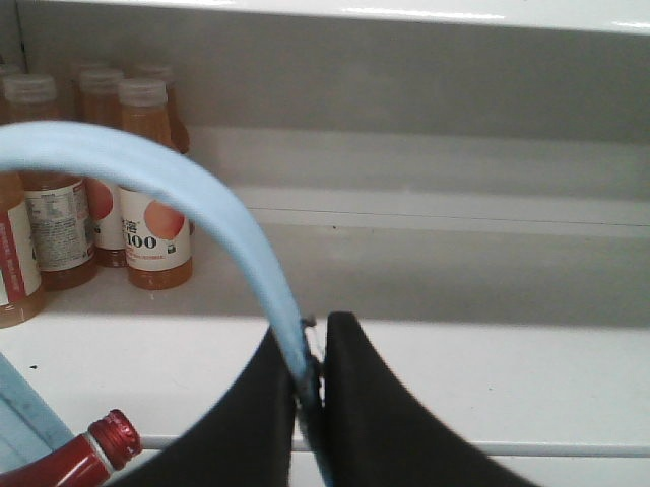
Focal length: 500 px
(1) Is pixel 339,206 further away from the camera than pixel 107,368? Write 1 for yes and 0 for no.
Solution: 1
(2) is pixel 318,88 behind pixel 223,348 depth-wise
Write 1 for yes and 0 for no.
Solution: 1
(3) Now find how far pixel 318,88 is from pixel 107,368. A rough figure will do. Say it as you would aloud.
Solution: three hundred seventy-five millimetres
(4) Range to pixel 323,27? A rough figure will do. Say it as you would aloud.
Solution: five hundred fifty-six millimetres
(5) How far is pixel 156,47 to pixel 223,348? A rough figure will do. Say it as you would aloud.
Solution: three hundred fifty-four millimetres
(6) Would you say pixel 156,47 lies more than 800 millimetres from where the camera is? Write 1 for yes and 0 for no.
Solution: 0
